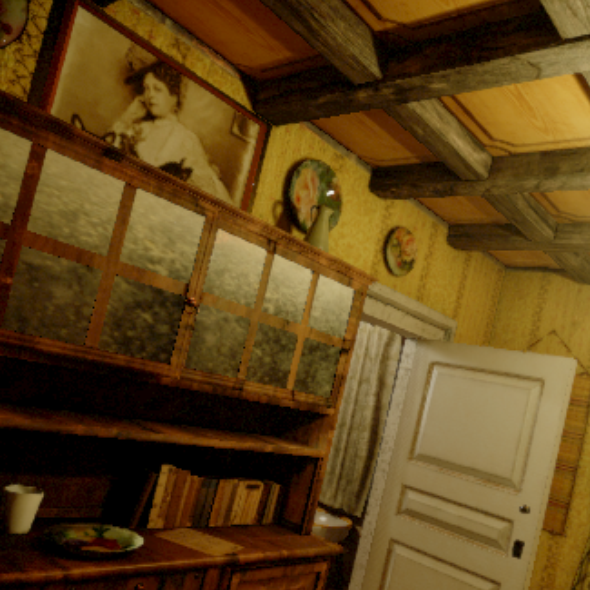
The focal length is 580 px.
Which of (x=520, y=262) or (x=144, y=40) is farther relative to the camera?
(x=520, y=262)

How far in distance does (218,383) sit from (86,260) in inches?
25.3

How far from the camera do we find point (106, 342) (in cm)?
192

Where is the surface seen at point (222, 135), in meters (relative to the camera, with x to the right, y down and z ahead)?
(-0.29, -0.67, 2.77)

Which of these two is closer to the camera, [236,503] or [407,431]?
[236,503]

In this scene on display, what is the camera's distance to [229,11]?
242 cm

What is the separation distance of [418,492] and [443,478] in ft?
0.75

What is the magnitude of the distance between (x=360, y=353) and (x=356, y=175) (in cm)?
229

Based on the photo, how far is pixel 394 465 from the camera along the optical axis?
3752mm

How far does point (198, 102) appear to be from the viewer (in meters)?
2.69

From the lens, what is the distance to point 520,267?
14.6 feet

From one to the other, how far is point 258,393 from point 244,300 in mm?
376

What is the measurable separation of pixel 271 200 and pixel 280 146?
0.27 metres

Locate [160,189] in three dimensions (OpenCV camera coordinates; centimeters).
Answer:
(-40, -32, 202)

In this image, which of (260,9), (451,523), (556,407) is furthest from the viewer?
(451,523)

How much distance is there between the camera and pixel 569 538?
3.54 meters

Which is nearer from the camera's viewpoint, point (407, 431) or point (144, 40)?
point (144, 40)

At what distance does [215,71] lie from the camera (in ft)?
9.01

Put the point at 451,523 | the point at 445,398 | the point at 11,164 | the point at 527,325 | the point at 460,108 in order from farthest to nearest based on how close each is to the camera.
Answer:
1. the point at 527,325
2. the point at 445,398
3. the point at 451,523
4. the point at 460,108
5. the point at 11,164

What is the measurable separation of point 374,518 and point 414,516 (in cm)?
34

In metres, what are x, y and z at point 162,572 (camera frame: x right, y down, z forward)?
(-0.44, 0.95, 1.96)

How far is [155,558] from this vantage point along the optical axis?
195cm

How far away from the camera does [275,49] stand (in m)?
2.57
